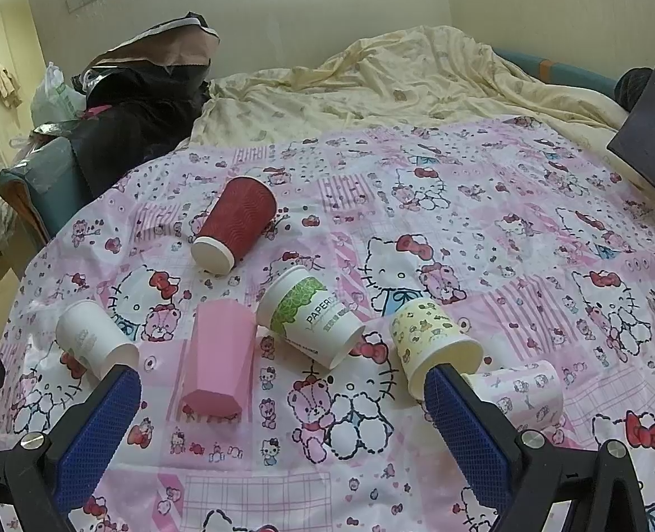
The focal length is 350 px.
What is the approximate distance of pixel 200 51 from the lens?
0.97 m

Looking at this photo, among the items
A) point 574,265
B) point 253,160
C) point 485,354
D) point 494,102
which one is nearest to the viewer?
point 485,354

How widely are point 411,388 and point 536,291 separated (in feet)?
0.63

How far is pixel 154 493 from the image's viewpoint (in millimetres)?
214

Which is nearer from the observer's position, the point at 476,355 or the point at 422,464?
the point at 422,464

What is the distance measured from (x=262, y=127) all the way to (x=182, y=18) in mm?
506

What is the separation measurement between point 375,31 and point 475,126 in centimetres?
92.2

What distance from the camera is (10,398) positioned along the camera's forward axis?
0.830 feet

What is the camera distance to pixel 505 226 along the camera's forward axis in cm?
44.9

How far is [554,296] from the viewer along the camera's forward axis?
0.33m

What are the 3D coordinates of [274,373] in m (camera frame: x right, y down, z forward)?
(-0.048, 0.101, 0.310)

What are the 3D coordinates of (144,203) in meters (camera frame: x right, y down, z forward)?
(-0.335, -0.117, 0.569)

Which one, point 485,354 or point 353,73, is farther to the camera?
point 353,73

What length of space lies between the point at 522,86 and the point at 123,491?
52.38 inches

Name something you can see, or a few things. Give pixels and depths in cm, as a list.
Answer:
- yellow patterned cup (434, 345): 25.3 cm
- red ribbed cup (234, 227): 43.2 cm
- pink faceted cup (218, 359): 27.2 cm
- small pale cup (521, 390): 20.3 cm

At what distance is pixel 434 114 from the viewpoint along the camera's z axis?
0.96 m

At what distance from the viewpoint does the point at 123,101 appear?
0.91 m

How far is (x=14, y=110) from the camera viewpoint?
1876mm
